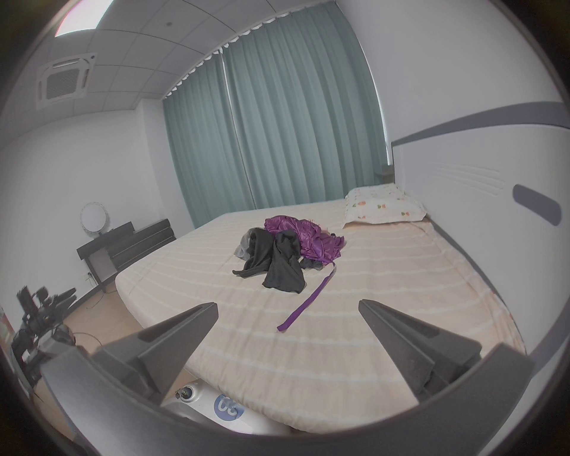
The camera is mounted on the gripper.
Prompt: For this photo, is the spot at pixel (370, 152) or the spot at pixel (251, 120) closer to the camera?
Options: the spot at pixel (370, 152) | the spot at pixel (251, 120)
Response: the spot at pixel (370, 152)

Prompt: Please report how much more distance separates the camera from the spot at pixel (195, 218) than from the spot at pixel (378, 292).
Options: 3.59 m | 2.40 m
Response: 2.40 m

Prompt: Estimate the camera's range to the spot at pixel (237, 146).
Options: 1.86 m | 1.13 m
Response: 1.86 m

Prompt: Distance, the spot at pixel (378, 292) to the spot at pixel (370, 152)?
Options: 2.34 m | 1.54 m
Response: 1.54 m

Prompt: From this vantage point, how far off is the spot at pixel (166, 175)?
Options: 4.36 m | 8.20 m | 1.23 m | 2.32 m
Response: 2.32 m

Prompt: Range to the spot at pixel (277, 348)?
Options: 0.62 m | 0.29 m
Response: 0.29 m

